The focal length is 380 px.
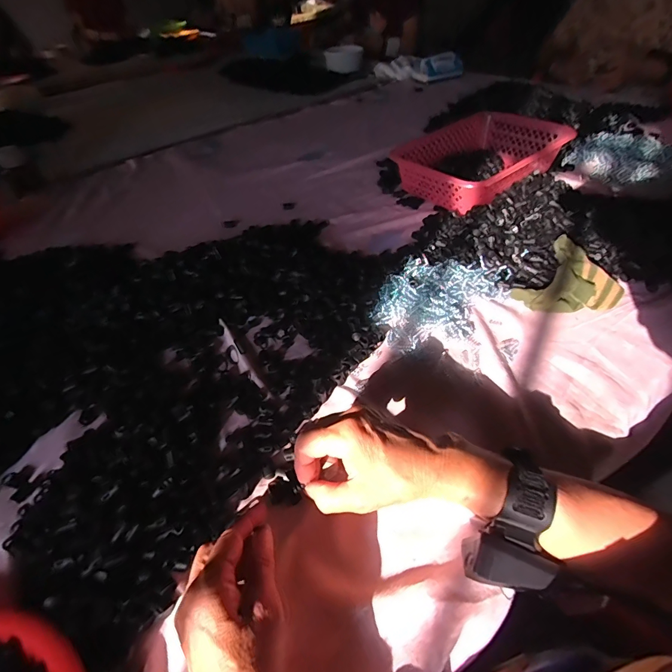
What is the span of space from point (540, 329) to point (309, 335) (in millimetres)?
295

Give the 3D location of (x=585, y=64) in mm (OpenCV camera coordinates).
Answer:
(674, -735, 1015)

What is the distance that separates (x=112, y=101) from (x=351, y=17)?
40.92 inches

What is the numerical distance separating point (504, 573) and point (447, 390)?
0.192 meters

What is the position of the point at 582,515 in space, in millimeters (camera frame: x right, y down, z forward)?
(188, 137, 285)

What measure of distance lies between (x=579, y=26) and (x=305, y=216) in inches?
43.38

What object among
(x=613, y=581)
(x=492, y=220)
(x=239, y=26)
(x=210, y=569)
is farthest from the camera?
(x=239, y=26)

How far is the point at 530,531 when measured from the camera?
0.960 feet

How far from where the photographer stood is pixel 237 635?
23.0cm

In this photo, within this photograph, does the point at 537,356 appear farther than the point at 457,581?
Yes

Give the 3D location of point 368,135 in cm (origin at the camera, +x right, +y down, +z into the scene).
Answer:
(8.8, -53.9, 100.8)

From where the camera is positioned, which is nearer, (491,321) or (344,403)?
(344,403)

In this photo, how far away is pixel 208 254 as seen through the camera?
558 mm

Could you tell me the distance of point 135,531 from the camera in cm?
33.2

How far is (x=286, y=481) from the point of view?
36.9cm

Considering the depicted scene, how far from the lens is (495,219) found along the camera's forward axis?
0.574m

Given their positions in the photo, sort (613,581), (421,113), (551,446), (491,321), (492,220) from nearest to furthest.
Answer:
1. (613,581)
2. (551,446)
3. (491,321)
4. (492,220)
5. (421,113)

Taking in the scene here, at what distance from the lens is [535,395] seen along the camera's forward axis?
1.359 feet

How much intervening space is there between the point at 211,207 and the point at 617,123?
0.907 m

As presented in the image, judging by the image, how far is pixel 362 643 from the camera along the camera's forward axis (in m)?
0.280

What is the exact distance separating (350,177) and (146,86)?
960 millimetres

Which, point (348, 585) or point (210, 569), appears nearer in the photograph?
point (210, 569)

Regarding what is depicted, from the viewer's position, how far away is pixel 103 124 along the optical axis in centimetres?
107.7
